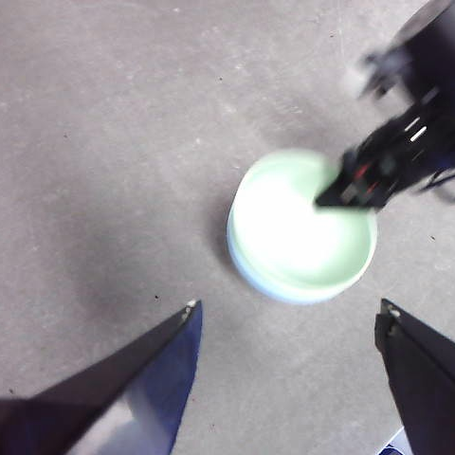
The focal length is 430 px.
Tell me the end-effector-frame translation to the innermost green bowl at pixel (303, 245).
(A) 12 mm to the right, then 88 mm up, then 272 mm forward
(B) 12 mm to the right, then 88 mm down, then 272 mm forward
B
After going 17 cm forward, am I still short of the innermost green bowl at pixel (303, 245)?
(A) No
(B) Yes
B
